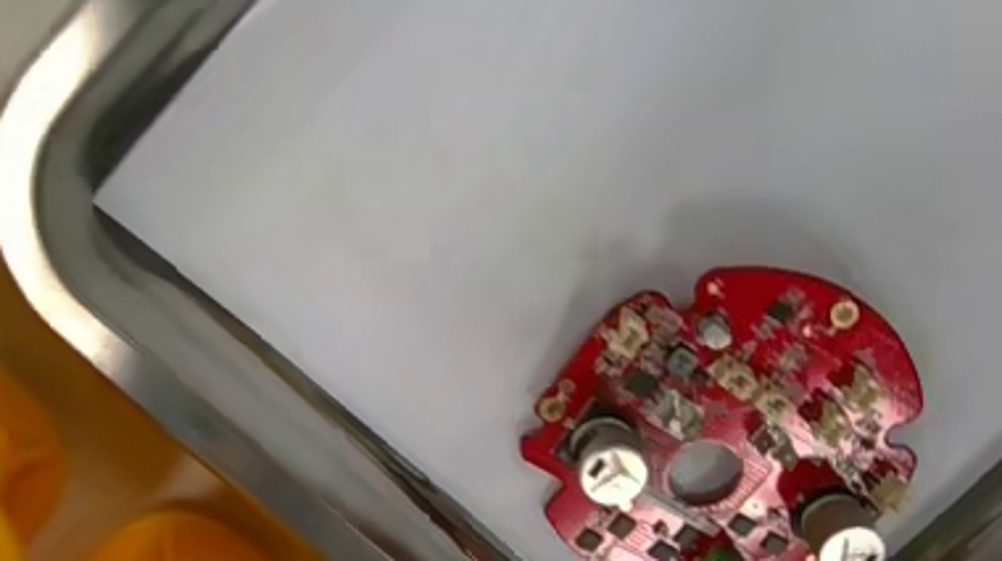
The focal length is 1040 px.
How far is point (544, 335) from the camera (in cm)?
24.7
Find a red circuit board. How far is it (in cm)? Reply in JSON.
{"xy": [797, 385], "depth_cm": 24.2}
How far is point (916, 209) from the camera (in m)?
0.24
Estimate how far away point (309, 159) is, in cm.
23.0
